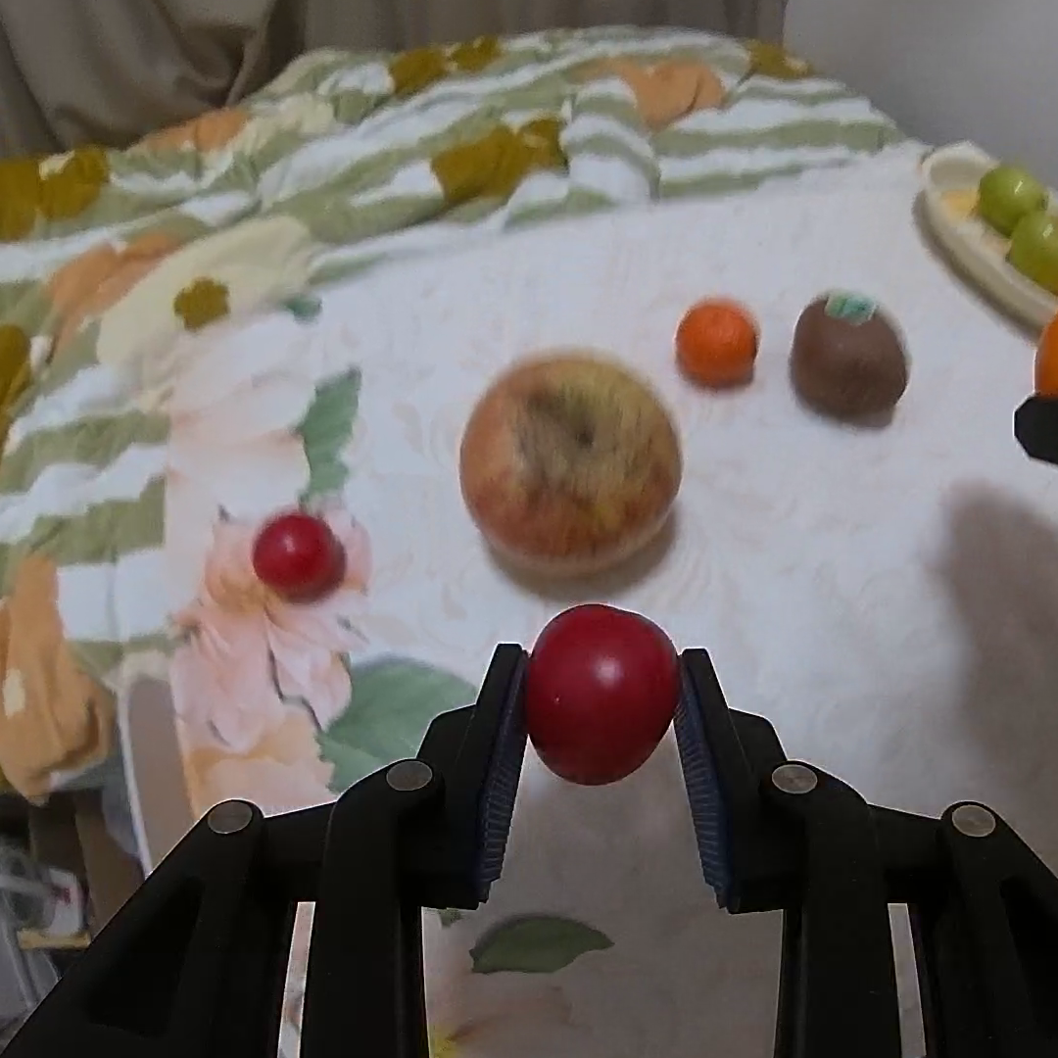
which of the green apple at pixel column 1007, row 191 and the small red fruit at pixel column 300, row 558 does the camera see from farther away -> The green apple lies farther out.
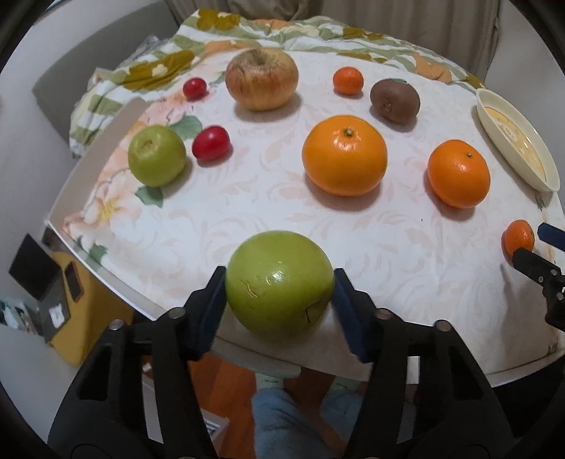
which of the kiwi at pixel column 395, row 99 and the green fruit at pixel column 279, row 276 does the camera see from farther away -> The kiwi lies farther out.
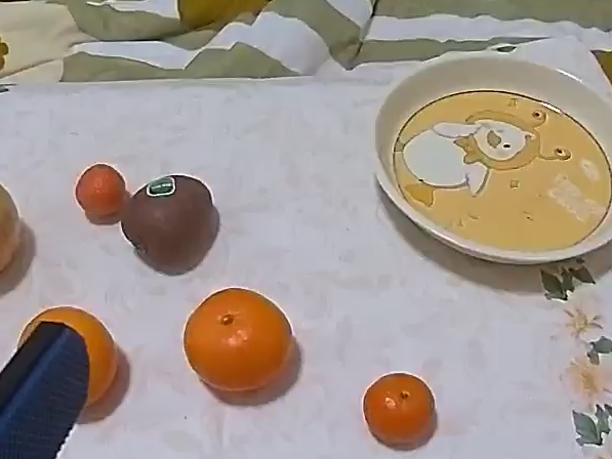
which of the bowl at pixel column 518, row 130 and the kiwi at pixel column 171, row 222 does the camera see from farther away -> The bowl lies farther out.
